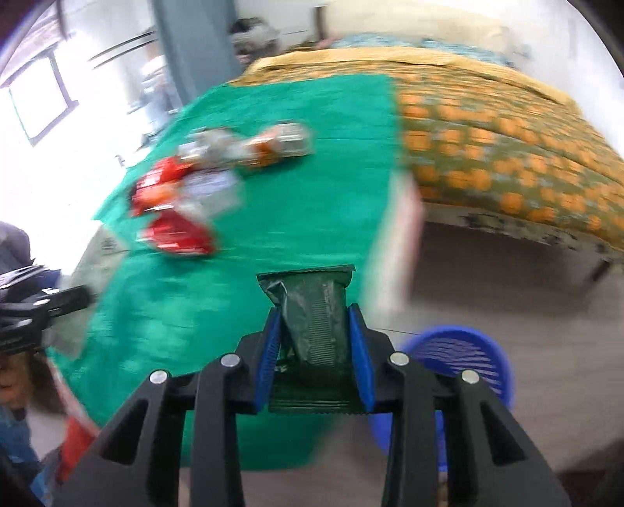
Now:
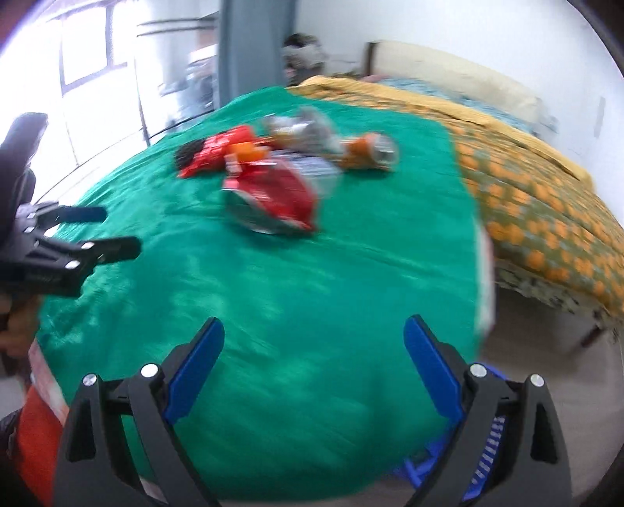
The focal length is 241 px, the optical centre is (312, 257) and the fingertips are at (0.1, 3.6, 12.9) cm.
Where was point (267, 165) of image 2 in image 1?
[167, 209]
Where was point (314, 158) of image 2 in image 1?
[223, 173]
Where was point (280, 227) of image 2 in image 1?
[188, 256]
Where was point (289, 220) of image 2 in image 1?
[189, 251]
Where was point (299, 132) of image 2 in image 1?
[202, 155]
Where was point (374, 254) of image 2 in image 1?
[270, 259]
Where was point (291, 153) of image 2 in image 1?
[206, 173]
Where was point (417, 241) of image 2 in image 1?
[315, 234]
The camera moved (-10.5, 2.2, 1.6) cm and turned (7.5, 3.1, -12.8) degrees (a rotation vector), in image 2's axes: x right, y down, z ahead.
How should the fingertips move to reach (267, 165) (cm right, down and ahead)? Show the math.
Match in image 1: (167, 209)
Lens distortion: too large to triangulate
Depth ≈ 18.7 cm
Right of the camera ≈ -3.7 cm
Down from the camera ≈ -7.6 cm
Offset = (right, down, depth) − fingertips = (-3.7, -7.6, 18.7) − (0.1, 3.6, 12.9) = (-3.8, -11.2, 5.8) cm
Between the fingers? no
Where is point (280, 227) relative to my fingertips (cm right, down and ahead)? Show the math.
Match in image 1: (188, 256)
Lens distortion: too large to triangulate
Depth ≈ 19.2 cm
Right of the camera = (x − centre x) × depth ÷ focal length = (280 − 312) × 19.2 ÷ 241 = -2.5 cm
Down from the camera = (y − centre y) × depth ÷ focal length = (227 − 257) × 19.2 ÷ 241 = -2.4 cm
Offset = (right, down, depth) − fingertips = (-2.5, -2.4, 19.2) − (0.1, 3.6, 12.9) = (-2.6, -6.0, 6.3) cm
Between the fingers? no
